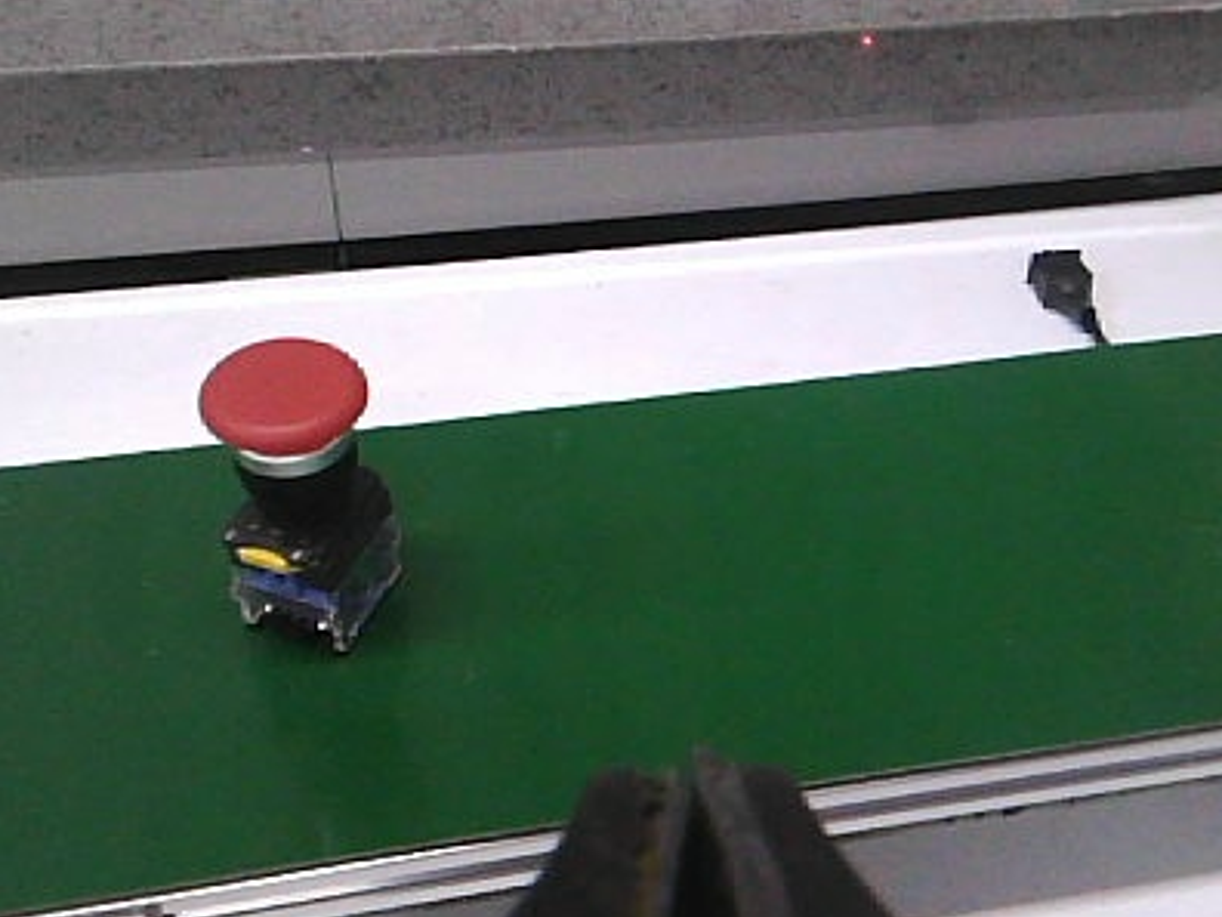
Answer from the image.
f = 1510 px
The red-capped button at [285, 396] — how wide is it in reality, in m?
My estimate is 0.036 meters.
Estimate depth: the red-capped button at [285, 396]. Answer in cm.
Close to 34.7 centimeters.
